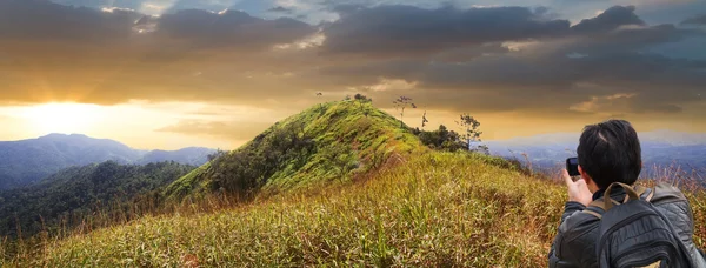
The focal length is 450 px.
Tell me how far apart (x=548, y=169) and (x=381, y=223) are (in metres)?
11.0

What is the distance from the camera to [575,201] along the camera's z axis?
10.2 feet

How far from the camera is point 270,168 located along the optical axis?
57.2 m

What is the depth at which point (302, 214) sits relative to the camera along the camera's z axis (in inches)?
336

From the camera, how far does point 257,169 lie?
57.7 m

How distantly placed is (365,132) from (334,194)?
108 feet

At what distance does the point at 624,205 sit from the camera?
243 cm

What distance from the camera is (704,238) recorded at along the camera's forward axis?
762 centimetres

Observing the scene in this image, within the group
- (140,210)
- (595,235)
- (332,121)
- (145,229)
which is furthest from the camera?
(332,121)

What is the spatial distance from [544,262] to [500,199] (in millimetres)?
3887

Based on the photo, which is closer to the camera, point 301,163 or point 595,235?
point 595,235

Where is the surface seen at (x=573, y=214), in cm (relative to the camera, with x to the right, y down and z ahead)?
(132, 48, 272)

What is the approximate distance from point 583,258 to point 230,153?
7688 cm

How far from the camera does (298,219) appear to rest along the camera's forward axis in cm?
842

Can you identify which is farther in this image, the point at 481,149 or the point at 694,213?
the point at 481,149

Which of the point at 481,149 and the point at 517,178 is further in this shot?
the point at 481,149

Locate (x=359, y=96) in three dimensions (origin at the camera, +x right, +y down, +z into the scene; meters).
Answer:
(1.04, -5.97, 73.19)

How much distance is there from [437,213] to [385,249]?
1.53m

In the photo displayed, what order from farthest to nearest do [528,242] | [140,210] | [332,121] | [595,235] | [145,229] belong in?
1. [332,121]
2. [140,210]
3. [145,229]
4. [528,242]
5. [595,235]

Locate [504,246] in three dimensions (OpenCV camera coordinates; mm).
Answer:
(2256, 1676, 6773)

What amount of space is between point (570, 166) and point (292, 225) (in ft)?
19.0

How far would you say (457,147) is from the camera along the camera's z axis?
30.1 metres

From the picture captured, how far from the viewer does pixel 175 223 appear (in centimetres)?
1059
